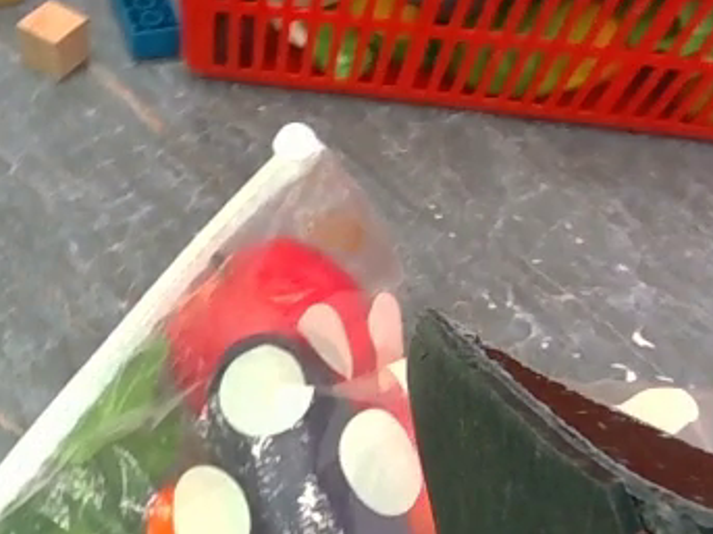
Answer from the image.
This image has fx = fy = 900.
From where the camera stands, is the surface at (x=215, y=125) or the surface at (x=123, y=287) closer? Answer in a sentence.

Out of the surface at (x=215, y=125) and the surface at (x=123, y=287), closest to the camera is the surface at (x=123, y=287).

What's the range from the camera to the surface at (x=495, y=156)? No need to be exact. Answer in a sentence.

The camera is separated from the surface at (x=495, y=156) by 21 in.

What's the 3D distance the surface at (x=377, y=204) to the surface at (x=533, y=9)? No need to be exact. Answer in a sentence.

The surface at (x=377, y=204) and the surface at (x=533, y=9) are 5 in apart.

How far is the surface at (x=622, y=185) from where the picture was taken? No need to be exact. Tell me briefly.

The depth at the surface at (x=622, y=185) is 22 in.

